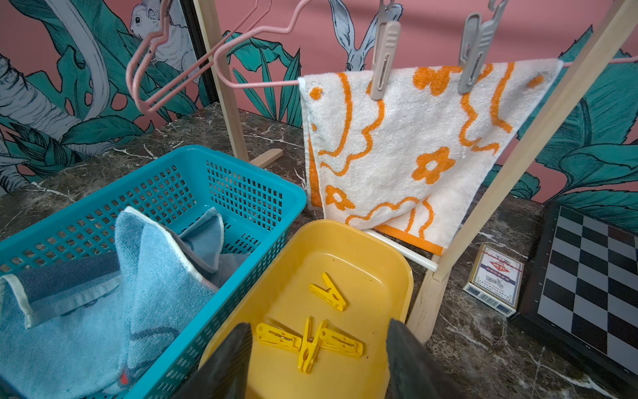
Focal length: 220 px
1. How far is the spot at (382, 209) from me, looking through this camera? Roughly is fine. Spell it out.
thirty centimetres
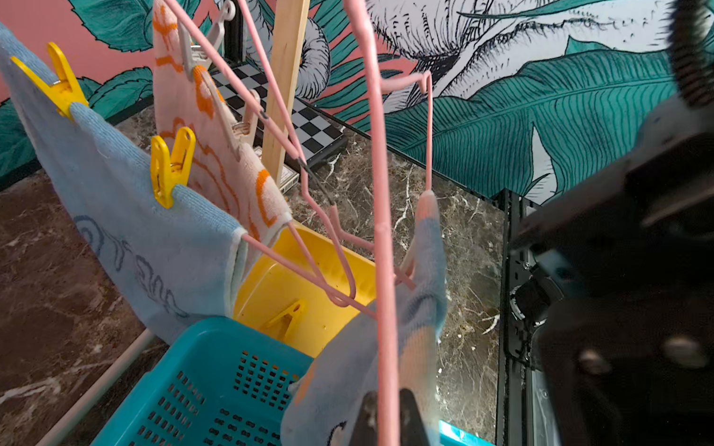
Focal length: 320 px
2. How far is the spot at (258, 399) from me, looking through this camera? Roughly is fine. Spell it out.
thirty-five centimetres
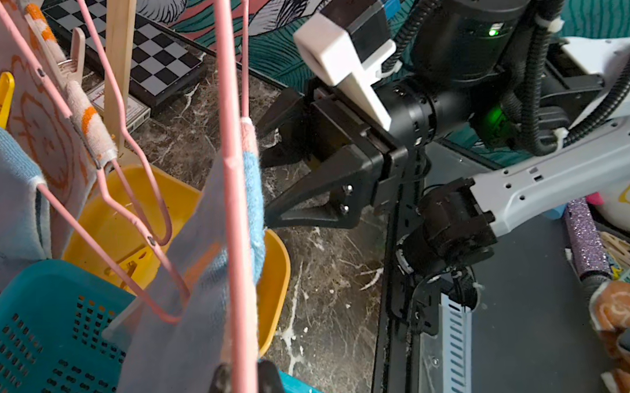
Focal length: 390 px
3. How far is the spot at (76, 323) from me, looking through this camera? Roughly is fine. Spell it out.
thirty-six centimetres
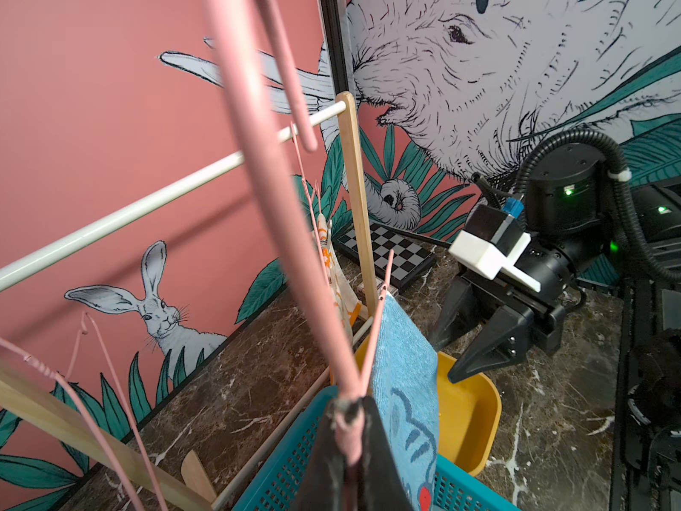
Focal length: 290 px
4. How far is the spot at (127, 136) from me, looking through this camera? Roughly is fine. Spell it out.
forty-nine centimetres
